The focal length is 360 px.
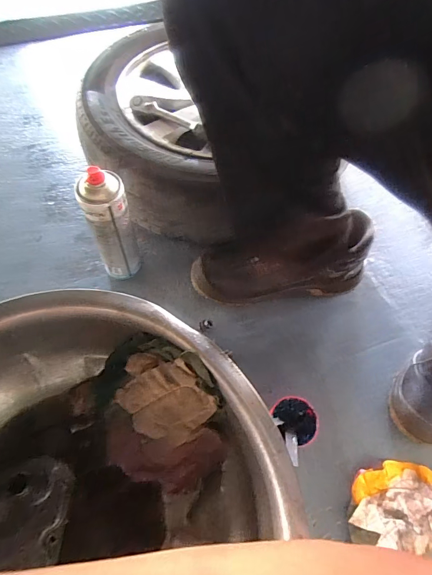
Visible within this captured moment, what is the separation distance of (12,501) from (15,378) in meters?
0.154

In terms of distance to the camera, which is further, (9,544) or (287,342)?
(287,342)

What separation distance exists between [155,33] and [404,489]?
968mm

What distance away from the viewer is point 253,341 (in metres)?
0.594

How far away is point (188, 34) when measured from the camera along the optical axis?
10.70 inches

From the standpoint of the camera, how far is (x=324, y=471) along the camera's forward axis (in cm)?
50.7

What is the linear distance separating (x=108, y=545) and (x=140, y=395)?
185mm

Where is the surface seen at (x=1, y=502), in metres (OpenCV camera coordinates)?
(-0.269, 0.271, 0.446)

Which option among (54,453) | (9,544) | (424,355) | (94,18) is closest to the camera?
(9,544)

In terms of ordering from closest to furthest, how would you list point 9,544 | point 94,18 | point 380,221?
point 9,544
point 380,221
point 94,18

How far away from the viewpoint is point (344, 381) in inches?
22.56

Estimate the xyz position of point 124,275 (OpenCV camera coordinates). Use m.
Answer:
(-0.169, -0.022, 0.655)

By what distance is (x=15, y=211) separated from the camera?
72.9 cm

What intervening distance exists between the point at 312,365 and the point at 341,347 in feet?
0.211

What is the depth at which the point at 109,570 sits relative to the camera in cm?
12.1

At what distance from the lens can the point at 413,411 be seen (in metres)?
0.523

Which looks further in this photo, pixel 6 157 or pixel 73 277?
pixel 6 157

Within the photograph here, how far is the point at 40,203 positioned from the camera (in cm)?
74.7

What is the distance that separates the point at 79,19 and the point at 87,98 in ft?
2.171

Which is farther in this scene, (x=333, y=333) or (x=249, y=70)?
(x=333, y=333)

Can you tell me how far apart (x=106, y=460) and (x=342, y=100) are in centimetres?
52.2

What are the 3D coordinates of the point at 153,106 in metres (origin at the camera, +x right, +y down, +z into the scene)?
(-0.112, -0.325, 0.638)

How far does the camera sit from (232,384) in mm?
409
